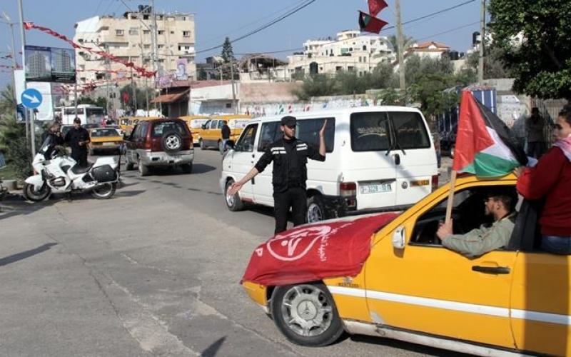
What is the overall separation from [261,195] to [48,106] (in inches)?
511

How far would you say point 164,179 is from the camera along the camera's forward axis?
63.9 feet

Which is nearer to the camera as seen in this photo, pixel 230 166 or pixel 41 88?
pixel 230 166

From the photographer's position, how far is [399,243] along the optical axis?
4148mm

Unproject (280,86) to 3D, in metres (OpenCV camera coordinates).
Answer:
(-0.55, -9.45, 59.38)

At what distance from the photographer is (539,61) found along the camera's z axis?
620 inches

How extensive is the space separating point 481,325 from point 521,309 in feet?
0.97

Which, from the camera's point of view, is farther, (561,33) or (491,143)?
(561,33)

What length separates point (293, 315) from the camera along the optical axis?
4863mm

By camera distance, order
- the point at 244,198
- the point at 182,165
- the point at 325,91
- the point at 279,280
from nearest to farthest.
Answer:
the point at 279,280 → the point at 244,198 → the point at 182,165 → the point at 325,91

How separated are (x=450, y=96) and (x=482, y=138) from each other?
62.9 feet

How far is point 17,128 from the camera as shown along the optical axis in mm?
23438

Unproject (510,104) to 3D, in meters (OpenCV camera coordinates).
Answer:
(8.71, -2.86, 22.47)

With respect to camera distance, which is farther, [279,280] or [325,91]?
[325,91]

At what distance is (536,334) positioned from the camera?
145 inches

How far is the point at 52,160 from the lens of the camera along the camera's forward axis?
47.3 ft

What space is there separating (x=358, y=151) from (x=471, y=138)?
4.56 m

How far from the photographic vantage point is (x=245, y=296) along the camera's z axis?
631 cm

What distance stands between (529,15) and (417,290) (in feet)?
41.6

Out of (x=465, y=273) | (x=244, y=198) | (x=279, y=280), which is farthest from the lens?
(x=244, y=198)

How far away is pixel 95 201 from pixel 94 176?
0.68 metres

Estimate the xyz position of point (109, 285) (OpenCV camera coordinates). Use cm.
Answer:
(-209, 127, 690)

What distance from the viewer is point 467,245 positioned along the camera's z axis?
399 cm
